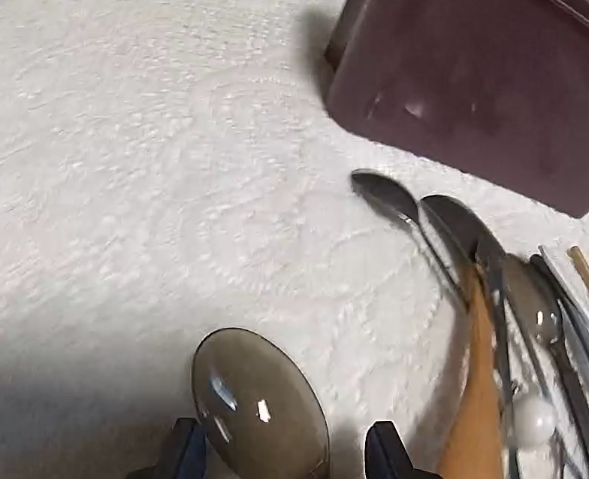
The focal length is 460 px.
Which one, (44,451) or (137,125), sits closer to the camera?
(44,451)

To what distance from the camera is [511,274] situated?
0.631ft

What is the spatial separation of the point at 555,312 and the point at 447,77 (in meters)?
0.115

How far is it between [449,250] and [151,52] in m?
0.168

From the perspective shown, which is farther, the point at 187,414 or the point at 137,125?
the point at 137,125

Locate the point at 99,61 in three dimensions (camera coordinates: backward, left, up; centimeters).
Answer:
(-19.5, 9.1, 8.8)

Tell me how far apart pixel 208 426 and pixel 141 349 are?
1.22 inches

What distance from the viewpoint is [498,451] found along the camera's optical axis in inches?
4.67

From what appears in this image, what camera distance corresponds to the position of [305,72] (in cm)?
23.3

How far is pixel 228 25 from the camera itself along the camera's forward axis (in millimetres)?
242

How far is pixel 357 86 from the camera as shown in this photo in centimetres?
19.5

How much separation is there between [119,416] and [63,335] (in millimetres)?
30

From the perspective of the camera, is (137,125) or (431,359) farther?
(137,125)

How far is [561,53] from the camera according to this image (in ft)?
0.529

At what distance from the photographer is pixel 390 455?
0.303 ft

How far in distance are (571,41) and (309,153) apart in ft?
0.412

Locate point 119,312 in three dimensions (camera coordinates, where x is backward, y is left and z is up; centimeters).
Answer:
(-13.1, 5.3, -2.1)

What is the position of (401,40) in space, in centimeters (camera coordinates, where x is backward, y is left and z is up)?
(-17.1, -4.3, 8.1)

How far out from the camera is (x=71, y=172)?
0.155m

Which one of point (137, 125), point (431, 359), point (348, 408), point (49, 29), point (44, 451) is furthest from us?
point (49, 29)

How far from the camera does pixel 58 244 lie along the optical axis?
0.451ft

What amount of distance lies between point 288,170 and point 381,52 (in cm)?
6.3

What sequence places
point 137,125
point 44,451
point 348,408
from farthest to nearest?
point 137,125
point 348,408
point 44,451
